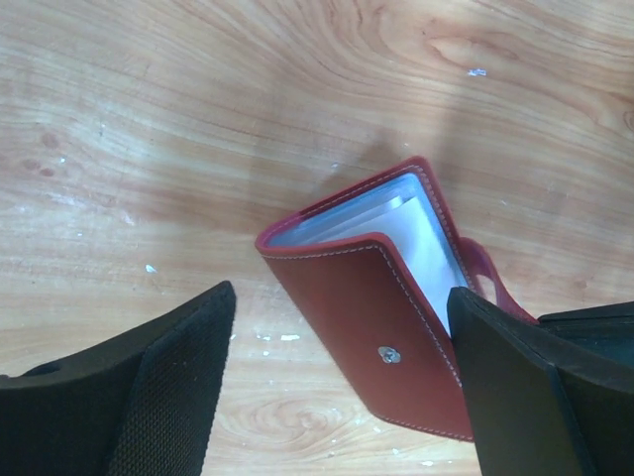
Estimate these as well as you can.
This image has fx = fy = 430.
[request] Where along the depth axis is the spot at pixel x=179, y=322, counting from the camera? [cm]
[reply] Roughly 10.9 cm.
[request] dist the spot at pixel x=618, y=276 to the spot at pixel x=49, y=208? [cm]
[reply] 30.3 cm or so.
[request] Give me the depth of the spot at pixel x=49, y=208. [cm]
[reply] Somewhere near 16.5 cm.
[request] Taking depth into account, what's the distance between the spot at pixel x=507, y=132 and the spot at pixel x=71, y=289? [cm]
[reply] ~20.8 cm
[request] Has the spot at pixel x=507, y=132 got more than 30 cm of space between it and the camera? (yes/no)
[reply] no
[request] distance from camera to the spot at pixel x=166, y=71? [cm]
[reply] Maybe 16.3 cm.
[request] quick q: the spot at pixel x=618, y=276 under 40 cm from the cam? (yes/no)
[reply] yes
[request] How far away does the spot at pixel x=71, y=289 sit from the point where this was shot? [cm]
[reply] 17.4 cm from the camera.
